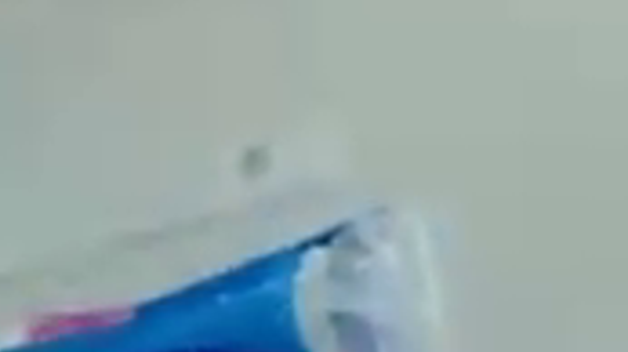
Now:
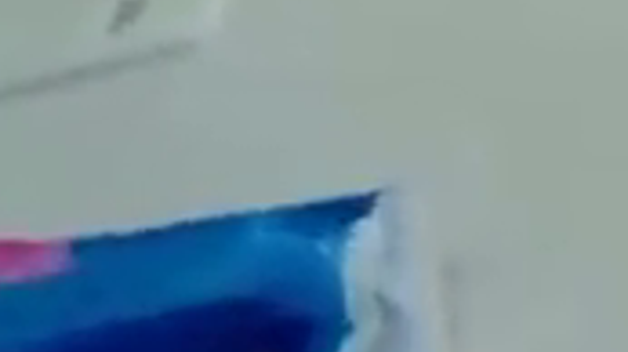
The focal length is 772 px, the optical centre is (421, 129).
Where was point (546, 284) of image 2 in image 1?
[625, 326]
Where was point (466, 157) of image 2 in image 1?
[552, 246]
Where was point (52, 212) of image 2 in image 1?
hidden
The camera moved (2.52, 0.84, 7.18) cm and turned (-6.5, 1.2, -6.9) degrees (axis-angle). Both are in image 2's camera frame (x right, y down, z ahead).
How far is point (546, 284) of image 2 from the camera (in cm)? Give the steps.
In image 1: (625, 326)
Lens distortion: too large to triangulate
Estimated depth: about 16.0 cm
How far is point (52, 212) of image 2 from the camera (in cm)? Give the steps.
In image 1: hidden, so can't triangulate
Estimated depth: about 20.8 cm
